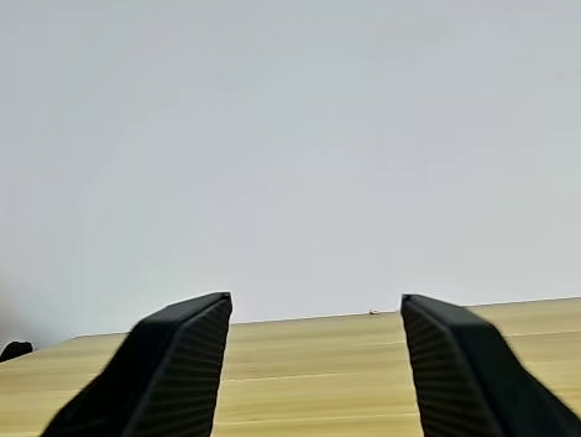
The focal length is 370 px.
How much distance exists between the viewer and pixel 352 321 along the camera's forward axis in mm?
671

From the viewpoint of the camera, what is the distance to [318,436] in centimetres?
30.1

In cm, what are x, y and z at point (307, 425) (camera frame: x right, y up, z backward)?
(1.5, -18.9, -32.2)

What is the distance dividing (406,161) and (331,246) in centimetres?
21.1

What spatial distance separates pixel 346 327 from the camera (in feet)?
2.079

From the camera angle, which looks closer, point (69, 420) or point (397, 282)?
point (69, 420)

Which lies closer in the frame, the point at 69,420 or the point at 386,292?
the point at 69,420

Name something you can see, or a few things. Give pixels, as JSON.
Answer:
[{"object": "pale wall", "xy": [297, 116]}]

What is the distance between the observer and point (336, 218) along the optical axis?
2.394ft

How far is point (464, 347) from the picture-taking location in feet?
0.211

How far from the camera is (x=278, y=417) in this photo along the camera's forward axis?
0.340 meters

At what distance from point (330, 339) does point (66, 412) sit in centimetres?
54.3

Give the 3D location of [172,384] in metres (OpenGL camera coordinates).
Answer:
(-0.021, -0.030, -0.065)

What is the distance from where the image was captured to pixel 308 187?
0.734 metres

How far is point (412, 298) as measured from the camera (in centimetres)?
9.3

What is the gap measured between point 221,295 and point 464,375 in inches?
2.35
